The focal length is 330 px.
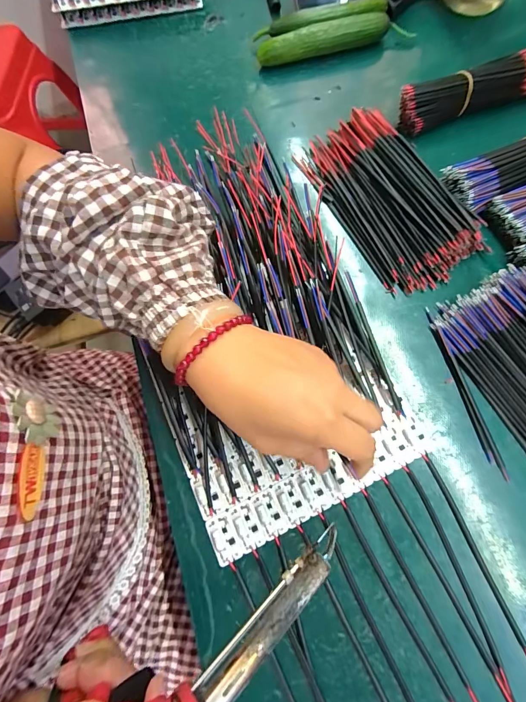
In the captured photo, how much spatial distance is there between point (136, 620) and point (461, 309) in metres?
0.436

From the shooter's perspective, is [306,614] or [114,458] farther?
[114,458]

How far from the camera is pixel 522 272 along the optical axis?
28.6 centimetres

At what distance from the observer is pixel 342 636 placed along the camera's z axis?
10.28 inches

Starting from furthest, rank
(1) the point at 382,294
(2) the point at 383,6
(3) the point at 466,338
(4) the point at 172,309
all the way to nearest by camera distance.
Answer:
(2) the point at 383,6
(1) the point at 382,294
(3) the point at 466,338
(4) the point at 172,309

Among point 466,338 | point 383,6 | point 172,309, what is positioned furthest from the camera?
point 383,6

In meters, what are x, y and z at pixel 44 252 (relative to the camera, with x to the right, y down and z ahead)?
(-0.147, -0.069, 0.235)

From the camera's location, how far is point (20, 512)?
0.198 metres

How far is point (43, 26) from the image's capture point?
973 mm

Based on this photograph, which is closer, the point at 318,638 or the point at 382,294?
the point at 318,638

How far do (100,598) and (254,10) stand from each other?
721mm

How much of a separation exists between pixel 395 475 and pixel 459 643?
0.116 meters

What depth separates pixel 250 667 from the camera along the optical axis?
0.597ft

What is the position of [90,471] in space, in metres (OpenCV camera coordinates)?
(-0.125, 0.087, 0.267)

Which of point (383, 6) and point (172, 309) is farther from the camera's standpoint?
point (383, 6)

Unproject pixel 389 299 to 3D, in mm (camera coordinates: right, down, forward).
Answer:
(127, -53, 317)

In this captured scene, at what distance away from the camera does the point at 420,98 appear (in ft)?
1.052

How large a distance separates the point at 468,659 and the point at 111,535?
298mm

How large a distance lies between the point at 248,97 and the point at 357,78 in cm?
14.5

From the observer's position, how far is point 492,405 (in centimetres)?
28.7

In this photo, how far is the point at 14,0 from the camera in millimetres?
922

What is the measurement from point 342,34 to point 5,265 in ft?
1.991

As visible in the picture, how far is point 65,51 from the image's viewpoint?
1032 mm
